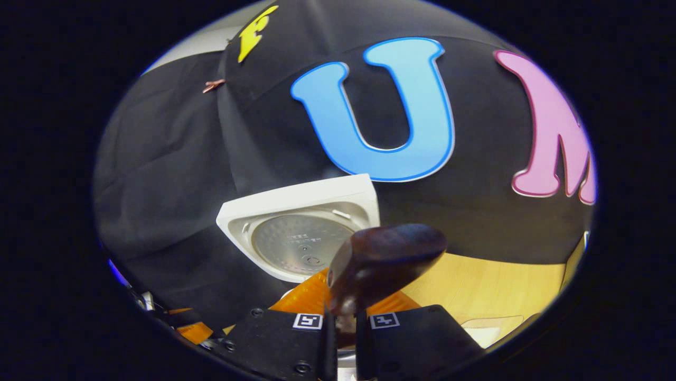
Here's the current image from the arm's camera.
From the camera's viewpoint, the farther of the point at [385, 111] and the point at [467, 261] is the point at [467, 261].
From the camera's viewpoint, the farther of the point at [275, 313] and the point at [265, 120] is the point at [265, 120].
From the camera's viewpoint, the farther of the point at [343, 74] and the point at [387, 194] is the point at [387, 194].
A straight line from the point at [265, 120] to the point at [387, 194] would be 32.7 cm long.
The camera is separated from the point at [442, 114] by 18.2 cm.
The direct distance between the point at [467, 261] and the point at [275, 313] works out to 57.6 cm.
Measured point to point, the point at [385, 111] and the point at [343, 74] are 10.1 cm apart.
